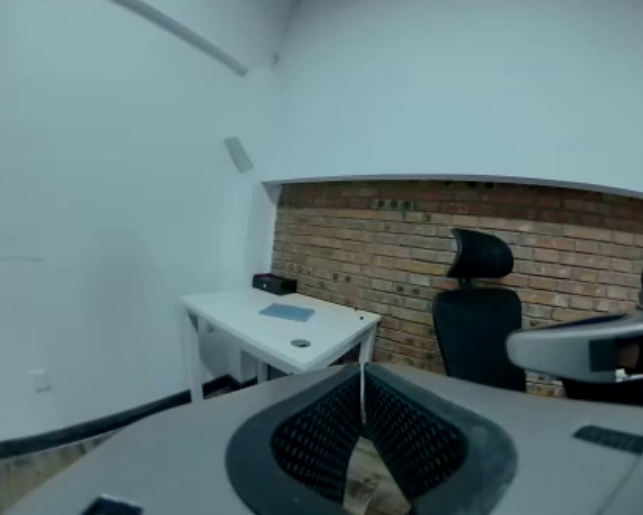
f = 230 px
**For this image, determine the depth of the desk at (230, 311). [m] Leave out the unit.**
1.01

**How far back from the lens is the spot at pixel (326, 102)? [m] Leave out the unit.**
1.18

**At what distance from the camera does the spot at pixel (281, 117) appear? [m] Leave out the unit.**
1.38

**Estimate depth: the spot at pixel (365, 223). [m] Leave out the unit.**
1.21

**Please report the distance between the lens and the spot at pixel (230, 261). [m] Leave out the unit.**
1.49

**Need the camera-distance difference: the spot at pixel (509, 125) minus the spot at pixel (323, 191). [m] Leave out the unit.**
-0.68

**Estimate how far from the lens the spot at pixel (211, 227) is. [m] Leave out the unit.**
1.39

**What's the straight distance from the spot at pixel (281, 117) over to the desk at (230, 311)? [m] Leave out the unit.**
1.18

